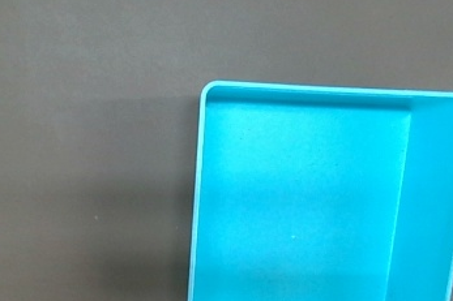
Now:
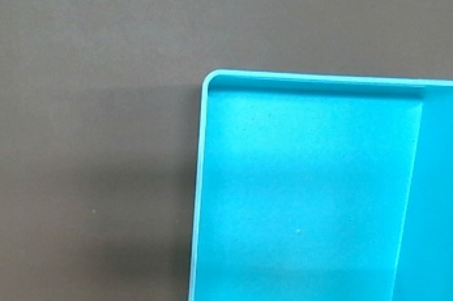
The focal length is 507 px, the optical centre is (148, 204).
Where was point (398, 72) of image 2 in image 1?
[387, 84]
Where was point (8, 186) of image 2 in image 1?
[13, 193]
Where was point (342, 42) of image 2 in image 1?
[334, 56]
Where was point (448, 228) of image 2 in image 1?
[436, 233]
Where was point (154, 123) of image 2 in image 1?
[155, 132]
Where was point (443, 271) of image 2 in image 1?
[432, 274]
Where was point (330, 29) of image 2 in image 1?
[322, 44]
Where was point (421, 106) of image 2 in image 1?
[409, 116]
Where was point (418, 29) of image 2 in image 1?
[405, 44]
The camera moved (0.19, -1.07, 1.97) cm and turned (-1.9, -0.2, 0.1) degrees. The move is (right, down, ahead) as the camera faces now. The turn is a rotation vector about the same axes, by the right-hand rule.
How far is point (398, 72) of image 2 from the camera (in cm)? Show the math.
Same point in image 1: (387, 84)
Lens distortion: small
Corrected for the turn = (387, 84) rotated by (1.9, 0.2, -0.1) degrees = (391, 65)
Parallax in x = 391 - 398 = -7 px, too small to triangulate
Depth ≈ 49.6 cm
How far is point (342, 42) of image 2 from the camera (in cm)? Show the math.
Same point in image 1: (334, 56)
Lens distortion: small
Corrected for the turn = (334, 56) rotated by (1.9, 0.2, -0.1) degrees = (338, 37)
Parallax in y = 37 - 42 = -5 px, too small to triangulate
Depth ≈ 49.2 cm
